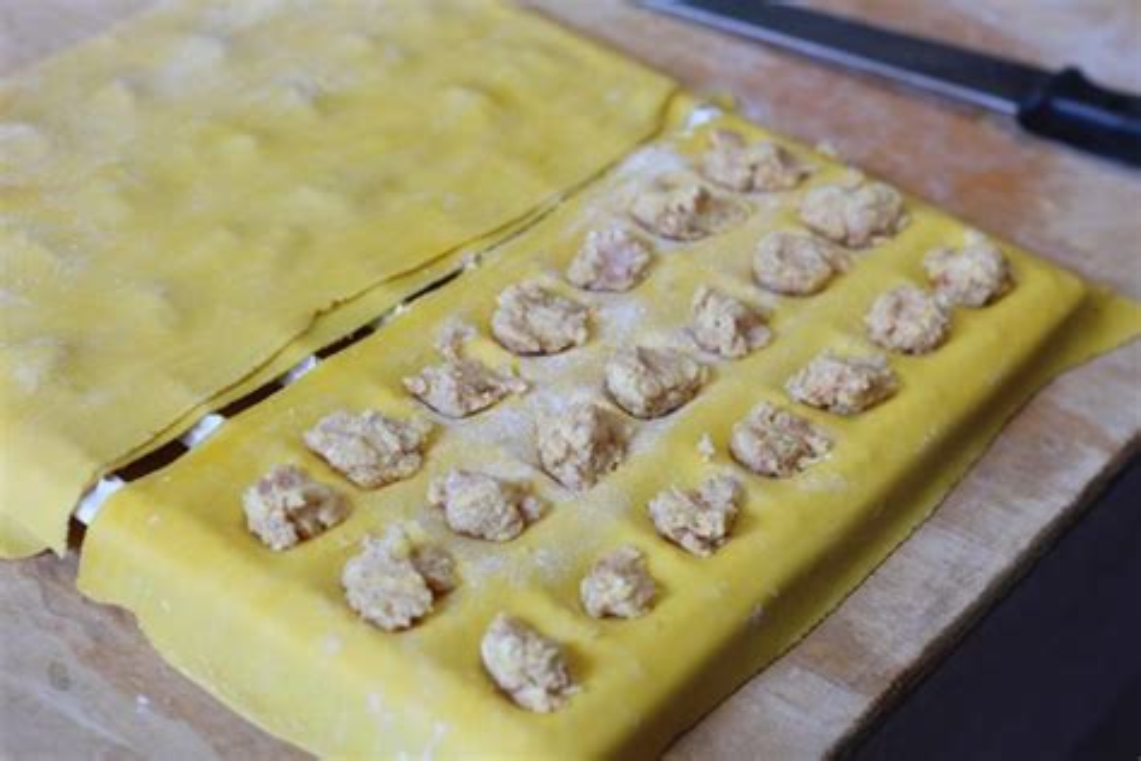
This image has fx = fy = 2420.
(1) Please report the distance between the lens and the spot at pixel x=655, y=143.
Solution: Roughly 23.7 inches.
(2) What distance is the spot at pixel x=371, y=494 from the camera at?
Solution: The depth is 19.4 inches.
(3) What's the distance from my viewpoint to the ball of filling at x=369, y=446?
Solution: The camera is 19.6 inches from the ball of filling at x=369, y=446.
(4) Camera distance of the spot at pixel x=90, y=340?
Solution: Approximately 20.5 inches.
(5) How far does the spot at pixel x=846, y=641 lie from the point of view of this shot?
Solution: 19.5 inches from the camera.
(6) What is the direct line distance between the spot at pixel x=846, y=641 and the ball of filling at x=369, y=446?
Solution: ~4.2 inches
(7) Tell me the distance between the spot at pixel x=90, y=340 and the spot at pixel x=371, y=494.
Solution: roughly 3.0 inches
